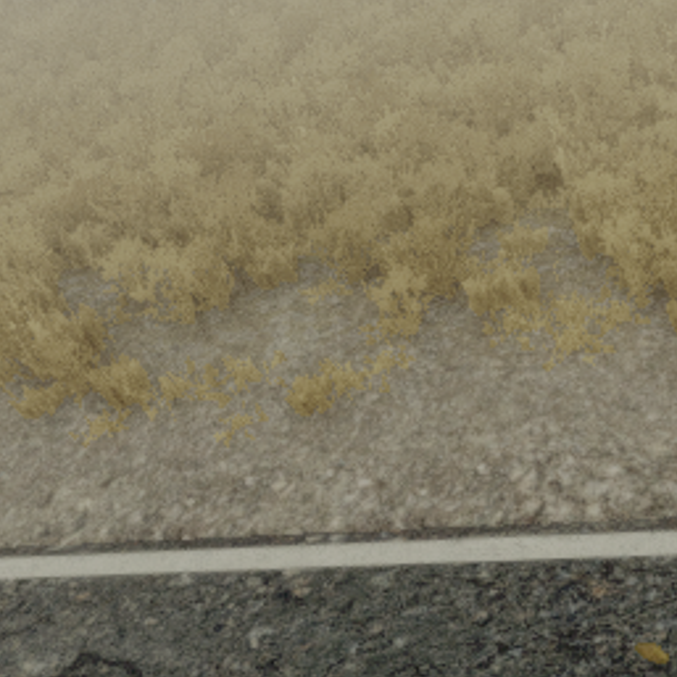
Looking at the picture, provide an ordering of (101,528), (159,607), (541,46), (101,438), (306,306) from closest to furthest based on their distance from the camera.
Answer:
1. (159,607)
2. (101,528)
3. (101,438)
4. (306,306)
5. (541,46)

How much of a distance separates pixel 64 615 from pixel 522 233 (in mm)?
4090

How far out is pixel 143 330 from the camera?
7.45m

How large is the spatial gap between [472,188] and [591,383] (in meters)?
2.72

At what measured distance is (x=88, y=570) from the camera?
16.6 feet

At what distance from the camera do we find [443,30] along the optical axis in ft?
34.2

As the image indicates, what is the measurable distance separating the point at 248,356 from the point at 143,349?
1.06 m

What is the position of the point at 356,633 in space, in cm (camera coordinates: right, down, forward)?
(10, 144, 402)

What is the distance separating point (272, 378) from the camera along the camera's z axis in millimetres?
6334

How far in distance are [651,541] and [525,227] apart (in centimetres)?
374

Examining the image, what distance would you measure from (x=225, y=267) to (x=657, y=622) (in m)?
4.76

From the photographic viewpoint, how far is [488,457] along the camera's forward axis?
496 cm

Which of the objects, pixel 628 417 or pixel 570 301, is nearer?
pixel 628 417

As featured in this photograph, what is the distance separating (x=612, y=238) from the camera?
546cm

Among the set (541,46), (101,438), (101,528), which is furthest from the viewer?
(541,46)

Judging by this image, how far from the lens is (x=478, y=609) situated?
3889 millimetres

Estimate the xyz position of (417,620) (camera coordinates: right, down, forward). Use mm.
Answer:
(387, 1370, 3964)

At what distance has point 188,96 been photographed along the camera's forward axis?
1138 cm

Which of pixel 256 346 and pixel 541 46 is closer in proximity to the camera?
pixel 256 346

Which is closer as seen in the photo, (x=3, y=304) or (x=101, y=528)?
(x=101, y=528)

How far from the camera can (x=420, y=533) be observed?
14.8 ft

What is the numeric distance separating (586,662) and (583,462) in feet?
4.74

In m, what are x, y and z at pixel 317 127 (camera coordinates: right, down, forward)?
(-0.13, -2.39, 10.52)
